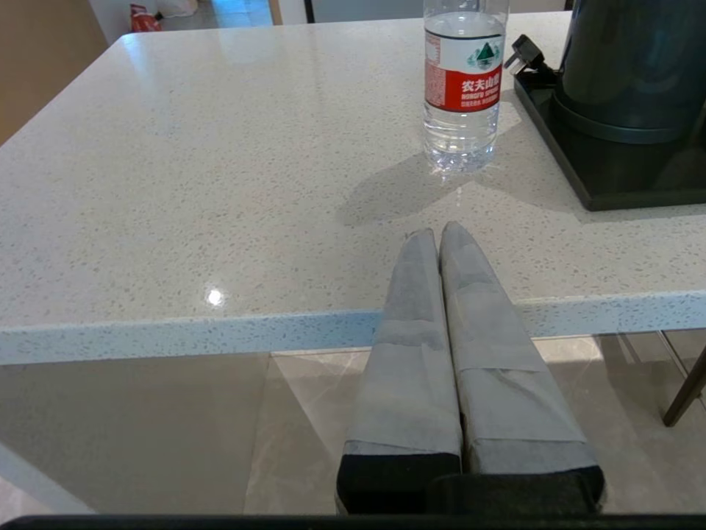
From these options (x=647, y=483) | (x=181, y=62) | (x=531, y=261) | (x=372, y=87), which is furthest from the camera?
(x=647, y=483)

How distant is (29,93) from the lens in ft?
7.52

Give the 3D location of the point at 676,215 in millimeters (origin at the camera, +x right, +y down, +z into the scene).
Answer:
(260, -40, 363)

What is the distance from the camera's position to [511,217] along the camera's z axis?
37.9 centimetres

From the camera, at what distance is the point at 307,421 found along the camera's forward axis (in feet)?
4.08

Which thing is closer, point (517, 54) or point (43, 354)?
point (43, 354)

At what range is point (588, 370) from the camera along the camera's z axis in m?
1.25

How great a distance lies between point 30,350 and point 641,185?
493 mm

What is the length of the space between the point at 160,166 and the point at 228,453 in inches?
29.13

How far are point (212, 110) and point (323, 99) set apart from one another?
128 mm

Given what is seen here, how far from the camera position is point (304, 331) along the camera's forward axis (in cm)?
33.5

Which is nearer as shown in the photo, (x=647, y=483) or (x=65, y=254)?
(x=65, y=254)

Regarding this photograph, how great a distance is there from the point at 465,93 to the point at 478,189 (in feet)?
0.27

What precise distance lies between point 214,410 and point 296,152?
0.66 meters

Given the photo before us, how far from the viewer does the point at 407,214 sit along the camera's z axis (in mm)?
394

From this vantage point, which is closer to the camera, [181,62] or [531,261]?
[531,261]

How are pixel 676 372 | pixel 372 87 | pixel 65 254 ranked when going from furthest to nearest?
pixel 676 372 → pixel 372 87 → pixel 65 254

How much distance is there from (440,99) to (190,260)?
23.6 centimetres

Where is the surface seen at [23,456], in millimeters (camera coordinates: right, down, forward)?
(-321, 188, 492)

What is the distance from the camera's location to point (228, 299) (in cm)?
34.6

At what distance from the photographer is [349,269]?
0.35m

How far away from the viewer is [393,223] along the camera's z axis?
1.271ft

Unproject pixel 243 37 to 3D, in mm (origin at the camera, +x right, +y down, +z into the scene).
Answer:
(-164, -346, 750)
